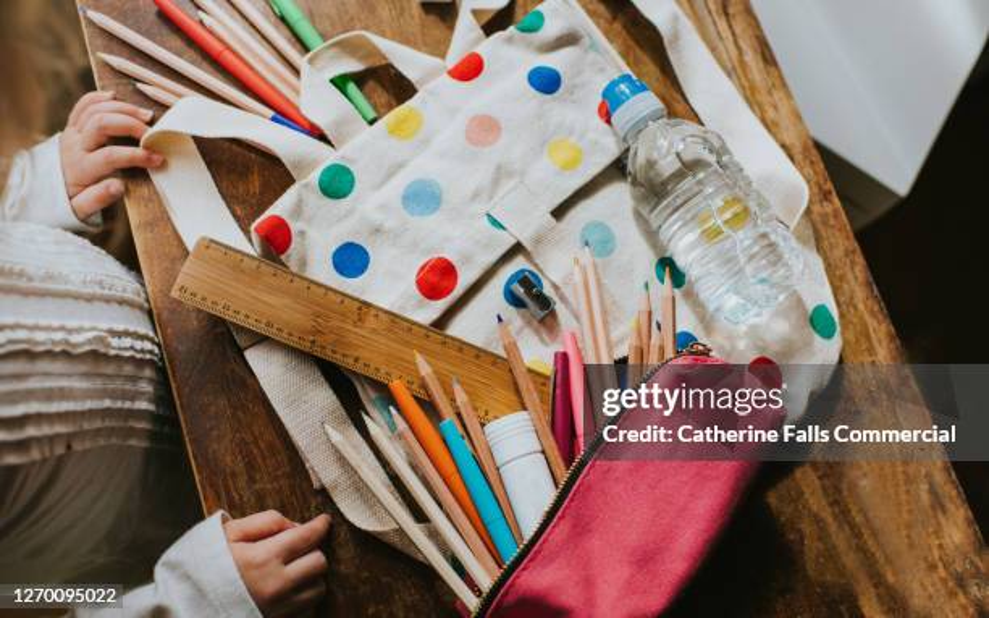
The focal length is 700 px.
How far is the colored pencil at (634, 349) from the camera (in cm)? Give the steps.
Edge pixels: (636, 318), (635, 387)
Actual size across the line of sight ≈ 4.8 cm
Size in pixels = √((636 - 635)² + (387 - 318)²) = 69 px
Depth = focal length × actual size / size in pixels = 700 × 4.8 / 69 = 48.7 cm
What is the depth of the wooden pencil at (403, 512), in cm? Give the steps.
Edge pixels: (326, 424), (477, 608)
Actual size across the line of sight ≈ 15.4 cm
Size in pixels = √((477 - 326)² + (608 - 424)²) = 238 px
Depth = focal length × actual size / size in pixels = 700 × 15.4 / 238 = 45.3 cm
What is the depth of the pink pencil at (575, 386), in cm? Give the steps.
Edge pixels: (569, 332), (584, 449)
Actual size across the line of sight ≈ 8.1 cm
Size in pixels = √((584 - 569)² + (449 - 332)²) = 118 px
Depth = focal length × actual size / size in pixels = 700 × 8.1 / 118 = 48.1 cm
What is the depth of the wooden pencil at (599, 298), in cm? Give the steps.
Edge pixels: (588, 248), (606, 363)
Actual size across the line of sight ≈ 8.3 cm
Size in pixels = √((606 - 588)² + (363 - 248)²) = 116 px
Depth = focal length × actual size / size in pixels = 700 × 8.3 / 116 = 50.1 cm
